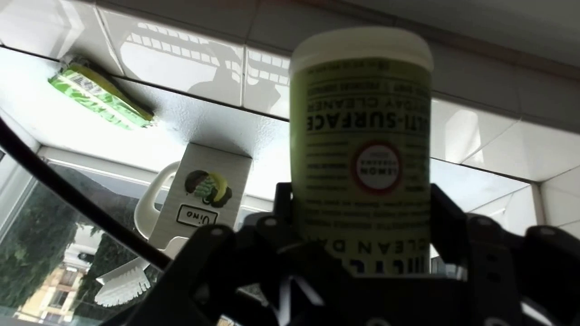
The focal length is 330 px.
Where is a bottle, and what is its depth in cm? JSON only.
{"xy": [361, 112], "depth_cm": 13.0}
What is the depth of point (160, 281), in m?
0.09
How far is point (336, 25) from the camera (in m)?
0.37
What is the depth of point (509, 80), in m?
0.38
